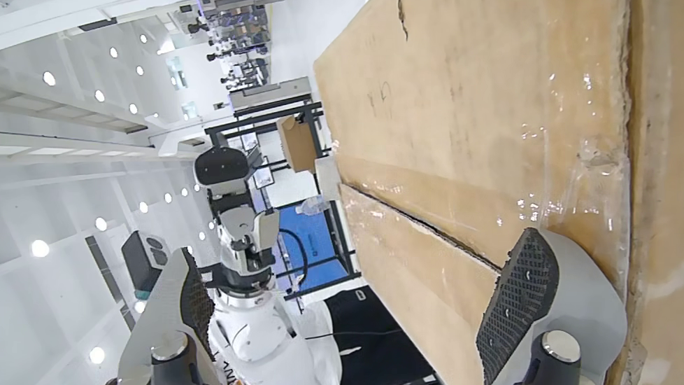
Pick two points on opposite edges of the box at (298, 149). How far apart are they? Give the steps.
Real span ≈ 22.4 cm
Edges: (290, 115), (304, 170)
Span in the image = √((304 - 290)² + (170 - 115)²) = 57 px
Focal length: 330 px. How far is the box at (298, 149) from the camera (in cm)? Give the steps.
Depth = focal length · real span / span in the image = 330 · 22.4 / 57 = 129.7 cm
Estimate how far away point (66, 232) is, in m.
4.55
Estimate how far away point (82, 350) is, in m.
4.49
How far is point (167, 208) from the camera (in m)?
5.86
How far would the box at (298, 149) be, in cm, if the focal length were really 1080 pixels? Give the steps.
Depth = focal length · real span / span in the image = 1080 · 22.4 / 57 = 424.4 cm
